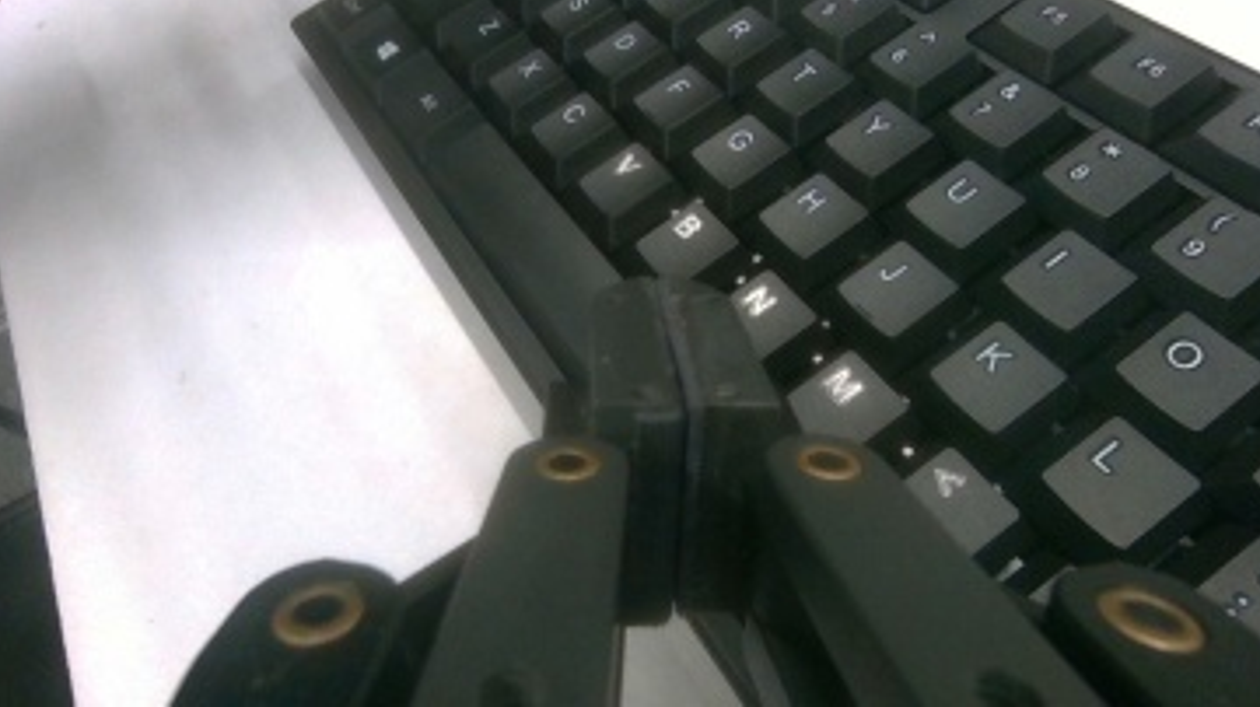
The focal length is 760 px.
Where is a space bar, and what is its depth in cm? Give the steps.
Pixel: (547, 264)
Opposite edges: (491, 272), (568, 217)
Size in the image = √((568 − 491)² + (272 − 217)²) = 95 px
True size ≈ 1.7 cm
Distance = focal length × true size / size in the image = 760 × 1.7 / 95 = 13.6 cm
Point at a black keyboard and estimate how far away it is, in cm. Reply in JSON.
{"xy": [715, 75], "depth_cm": 15.0}
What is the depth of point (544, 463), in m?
0.069
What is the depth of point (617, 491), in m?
0.065
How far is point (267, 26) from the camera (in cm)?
22.5
